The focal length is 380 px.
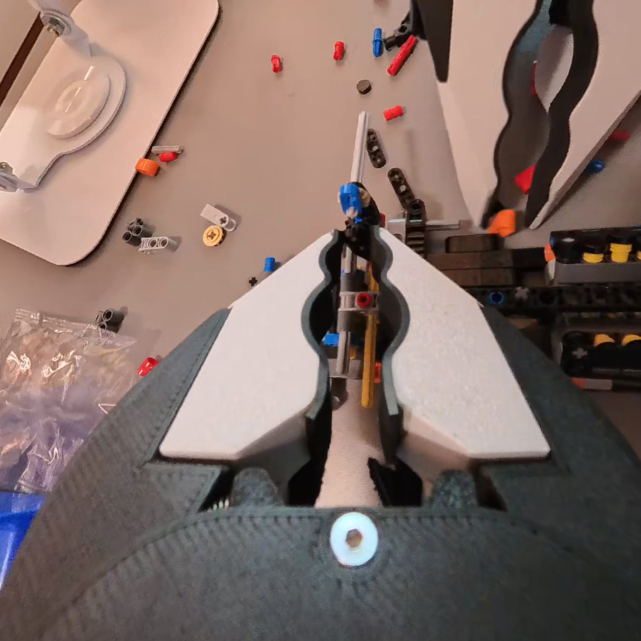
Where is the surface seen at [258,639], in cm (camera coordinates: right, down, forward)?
(-0.6, 3.4, 4.7)

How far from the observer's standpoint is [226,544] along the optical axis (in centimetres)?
5.4

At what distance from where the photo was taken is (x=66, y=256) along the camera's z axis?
265 mm

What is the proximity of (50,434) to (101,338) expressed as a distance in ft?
0.19

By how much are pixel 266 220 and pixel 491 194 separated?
0.399 ft

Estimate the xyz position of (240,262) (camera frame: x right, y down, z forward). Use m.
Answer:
(-0.043, -0.035, 0.215)

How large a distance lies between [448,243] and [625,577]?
0.430 feet

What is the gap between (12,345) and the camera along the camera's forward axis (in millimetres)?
255

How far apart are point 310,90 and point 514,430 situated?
0.22 meters

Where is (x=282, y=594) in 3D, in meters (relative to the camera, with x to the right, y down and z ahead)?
(-0.004, 0.031, 0.050)

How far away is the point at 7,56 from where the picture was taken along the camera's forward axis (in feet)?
1.18

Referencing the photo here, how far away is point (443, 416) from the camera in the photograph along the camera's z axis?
0.07 metres

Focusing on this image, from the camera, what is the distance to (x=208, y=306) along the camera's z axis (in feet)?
0.72

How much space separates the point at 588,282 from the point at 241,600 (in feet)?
0.43

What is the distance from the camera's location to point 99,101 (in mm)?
272

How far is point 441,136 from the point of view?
180mm

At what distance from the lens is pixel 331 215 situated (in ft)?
0.65
